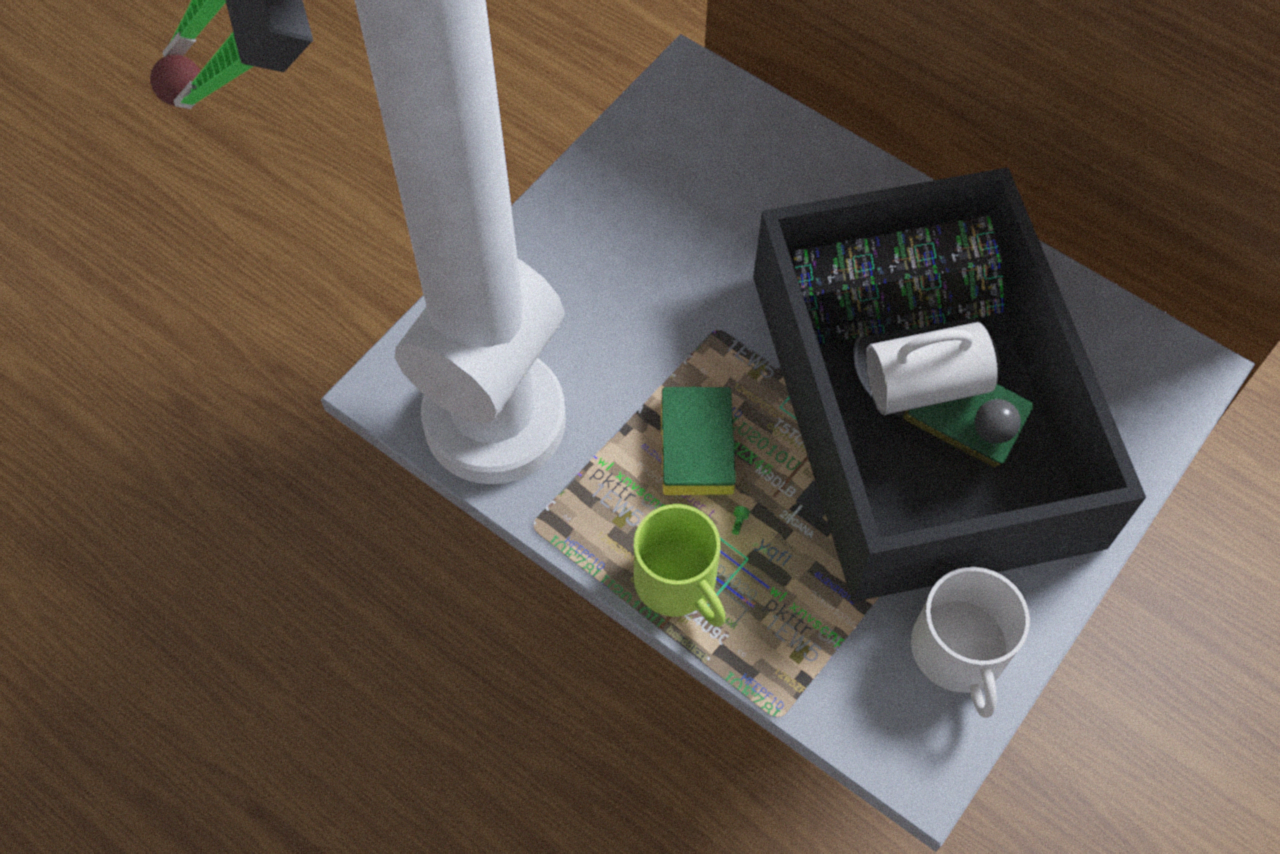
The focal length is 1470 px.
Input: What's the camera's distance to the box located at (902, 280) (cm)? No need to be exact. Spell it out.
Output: One hundred forty-four centimetres.
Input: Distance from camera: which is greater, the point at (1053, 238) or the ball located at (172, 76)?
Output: The point at (1053, 238).
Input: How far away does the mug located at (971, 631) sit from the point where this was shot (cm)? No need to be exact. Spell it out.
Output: One hundred thirty-nine centimetres.
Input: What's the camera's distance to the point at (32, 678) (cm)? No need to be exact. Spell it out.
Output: Two hundred twenty-three centimetres.
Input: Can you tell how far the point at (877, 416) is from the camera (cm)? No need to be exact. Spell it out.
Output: One hundred fifty centimetres.
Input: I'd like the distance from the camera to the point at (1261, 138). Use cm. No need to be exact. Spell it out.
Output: One hundred forty centimetres.
